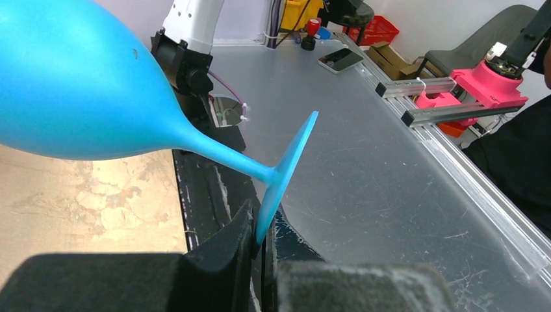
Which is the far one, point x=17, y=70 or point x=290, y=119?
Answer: Point x=290, y=119
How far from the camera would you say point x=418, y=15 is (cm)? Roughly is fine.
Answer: 255 centimetres
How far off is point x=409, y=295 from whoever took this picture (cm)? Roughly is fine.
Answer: 3 centimetres
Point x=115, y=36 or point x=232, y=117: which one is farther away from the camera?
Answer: Point x=232, y=117
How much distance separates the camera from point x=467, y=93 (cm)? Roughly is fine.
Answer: 78 centimetres
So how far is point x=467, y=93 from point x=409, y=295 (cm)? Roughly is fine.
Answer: 93 centimetres
